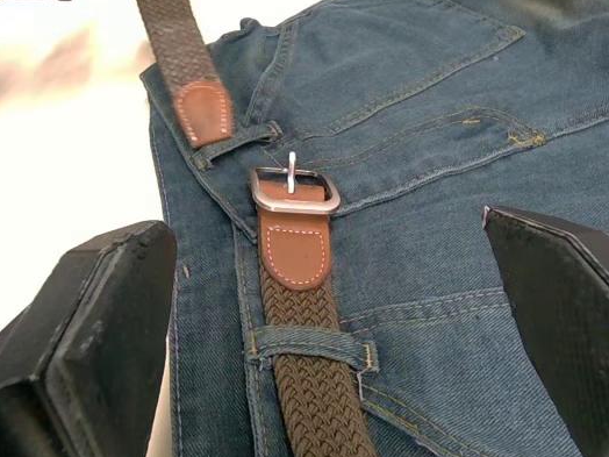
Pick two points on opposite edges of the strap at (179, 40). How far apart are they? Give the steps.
Actual size ≈ 2.7 cm
Opposite edges: (153, 50), (199, 33)
Size in pixels = √((199 - 153)² + (50 - 33)²) = 49 px
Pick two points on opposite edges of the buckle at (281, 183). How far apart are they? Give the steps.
Actual size ≈ 3.8 cm
Opposite edges: (250, 183), (332, 183)
Size in pixels = 332 - 250 = 82 px
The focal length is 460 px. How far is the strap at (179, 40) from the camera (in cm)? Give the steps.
Depth = focal length × actual size / size in pixels = 460 × 2.7 / 49 = 25.3 cm
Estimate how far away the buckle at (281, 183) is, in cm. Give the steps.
Depth = focal length × actual size / size in pixels = 460 × 3.8 / 82 = 21.3 cm
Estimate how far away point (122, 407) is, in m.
0.068
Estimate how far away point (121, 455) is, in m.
0.068
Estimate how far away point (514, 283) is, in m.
0.090
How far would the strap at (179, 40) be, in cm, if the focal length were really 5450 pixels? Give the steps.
Depth = focal length × actual size / size in pixels = 5450 × 2.7 / 49 = 300.3 cm
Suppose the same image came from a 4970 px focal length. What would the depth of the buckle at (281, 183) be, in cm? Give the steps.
Depth = focal length × actual size / size in pixels = 4970 × 3.8 / 82 = 230.3 cm
